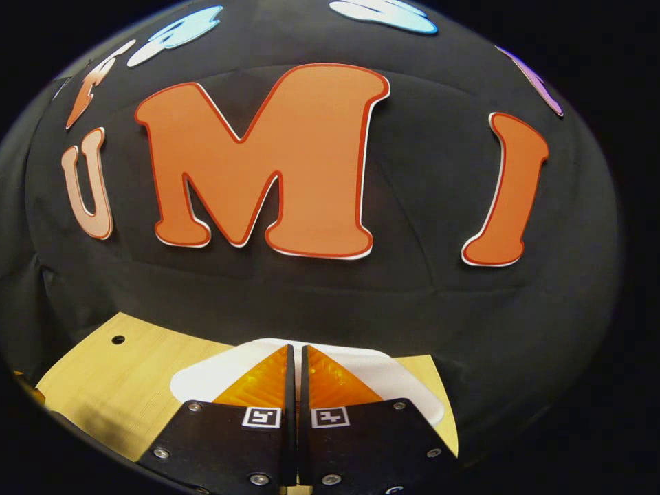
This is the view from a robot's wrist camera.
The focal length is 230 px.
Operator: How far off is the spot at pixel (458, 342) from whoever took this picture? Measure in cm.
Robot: 44.9cm
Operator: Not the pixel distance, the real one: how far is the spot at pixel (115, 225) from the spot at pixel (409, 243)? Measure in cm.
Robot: 53.2cm
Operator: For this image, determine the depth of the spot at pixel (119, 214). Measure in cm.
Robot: 26.4cm
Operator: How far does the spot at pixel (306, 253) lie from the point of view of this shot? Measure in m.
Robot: 0.297m
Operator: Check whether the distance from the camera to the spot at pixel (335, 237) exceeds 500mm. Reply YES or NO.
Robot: NO
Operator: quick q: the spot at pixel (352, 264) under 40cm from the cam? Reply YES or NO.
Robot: YES
